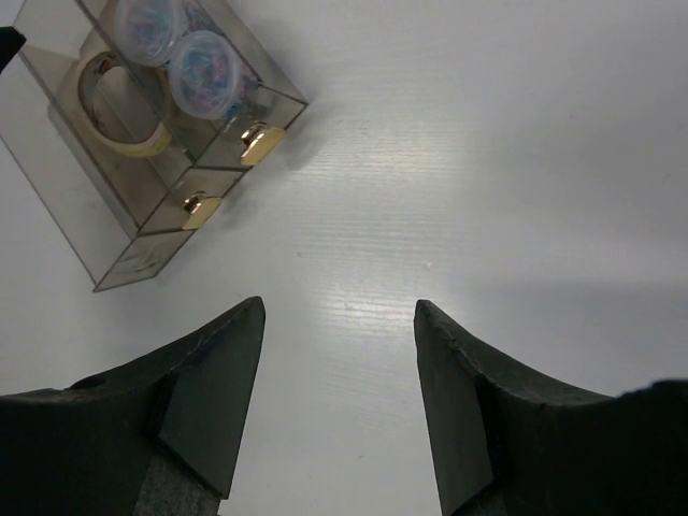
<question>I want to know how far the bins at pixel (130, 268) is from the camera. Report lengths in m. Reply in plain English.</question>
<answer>From the lens, the bins at pixel (130, 268) is about 0.369 m away.</answer>
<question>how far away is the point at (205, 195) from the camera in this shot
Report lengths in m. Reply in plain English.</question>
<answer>Looking through the camera, the point at (205, 195) is about 0.345 m away.</answer>
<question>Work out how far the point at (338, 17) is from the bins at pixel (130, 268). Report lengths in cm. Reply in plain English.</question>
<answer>In the real scene, the point at (338, 17) and the bins at pixel (130, 268) are separated by 26.9 cm, point to point.</answer>
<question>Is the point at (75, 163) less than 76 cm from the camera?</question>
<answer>Yep.</answer>
